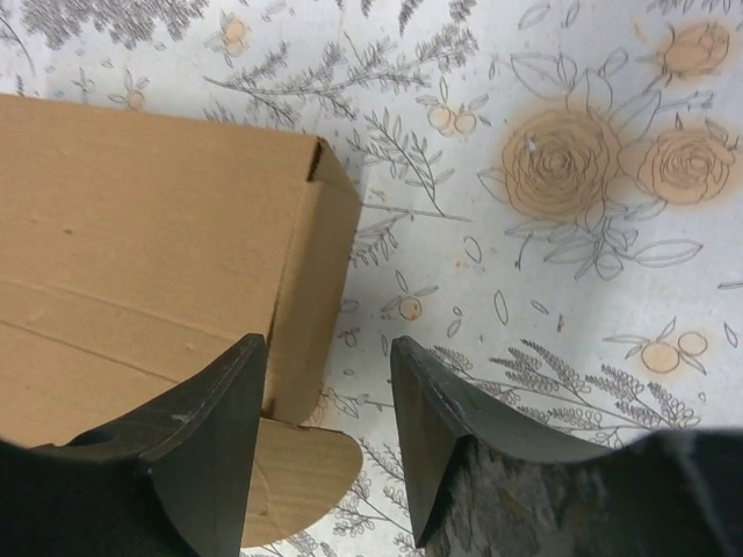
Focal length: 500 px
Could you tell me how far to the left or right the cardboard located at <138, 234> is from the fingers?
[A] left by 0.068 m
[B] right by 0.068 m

A

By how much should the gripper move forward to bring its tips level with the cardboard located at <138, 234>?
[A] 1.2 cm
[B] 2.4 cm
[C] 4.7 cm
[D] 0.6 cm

C

